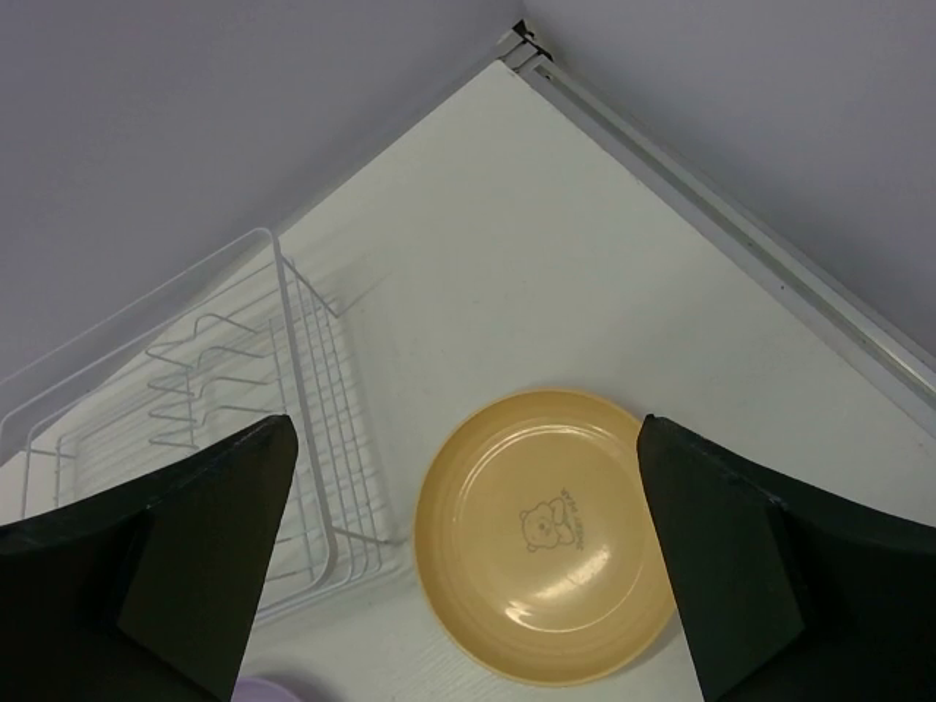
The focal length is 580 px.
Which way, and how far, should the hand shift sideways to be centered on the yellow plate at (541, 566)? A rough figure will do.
Roughly 56 millimetres to the right.

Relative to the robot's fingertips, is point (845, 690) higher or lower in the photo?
In the photo, point (845, 690) appears lower than the robot's fingertips.

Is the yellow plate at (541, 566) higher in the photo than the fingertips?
No.

